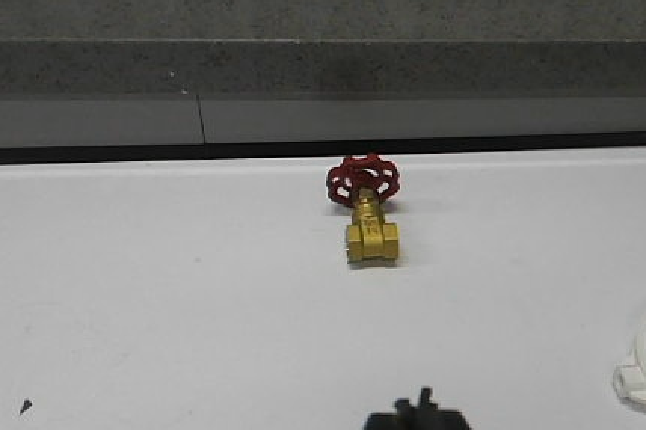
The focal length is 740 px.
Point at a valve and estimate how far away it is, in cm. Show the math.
Position in the image: (359, 184)
Edges: (360, 158), (368, 259)
Size in the image = √((368 - 360)² + (259 - 158)²) = 101 px
Actual size ≈ 7.2 cm
Depth = focal length × actual size / size in the image = 740 × 7.2 / 101 = 52.8 cm
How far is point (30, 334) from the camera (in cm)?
43.3
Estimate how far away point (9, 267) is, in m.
0.473
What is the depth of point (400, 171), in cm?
57.9
